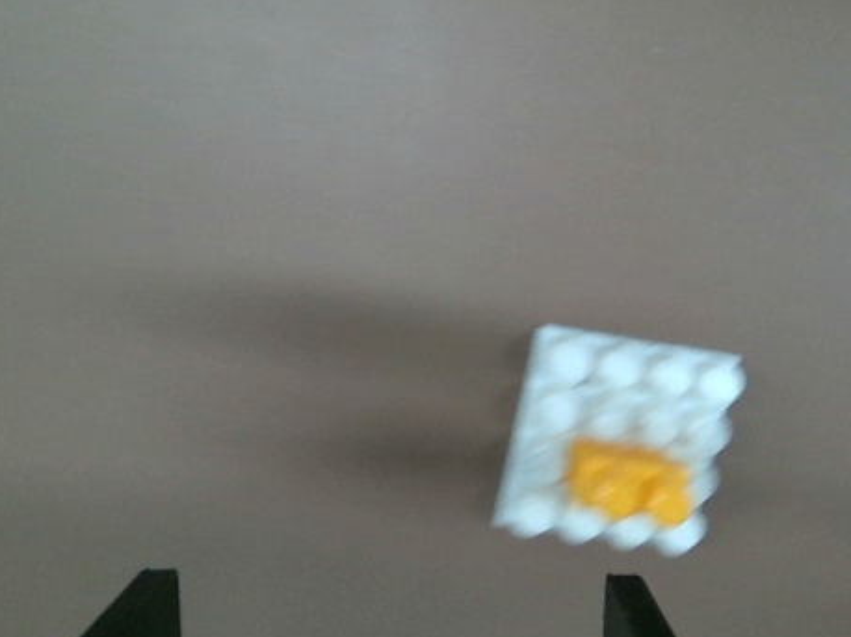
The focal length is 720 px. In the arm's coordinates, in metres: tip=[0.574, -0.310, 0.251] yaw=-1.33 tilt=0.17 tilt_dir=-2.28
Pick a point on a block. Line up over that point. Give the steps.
Block: at (636, 481)
Spot straight below the gripper: (375, 319)
Offset right in the image ≈ 0.147 m
Offset up in the image ≈ -0.094 m
Image right, in the arm's axes = (cos(yaw), sin(yaw)) = (cos(-1.33), sin(-1.33)) = (0.238, -0.971)
Image up, in the arm's axes = (-sin(yaw), cos(yaw)) = (0.971, 0.238)
Move = offset right · image right + offset up · image up = 0.147 · (0.238, -0.971) + (-0.094) · (0.971, 0.238) = (-0.056, -0.165) m
Target = tip + move = (0.574, -0.310) + (-0.056, -0.165) = (0.518, -0.475) m
Distance to move = √((-0.056)² + (-0.165)²) = 0.174 m
Lined up before the move (within 0.02 m)? 0.174 ≥ 0.02, so no
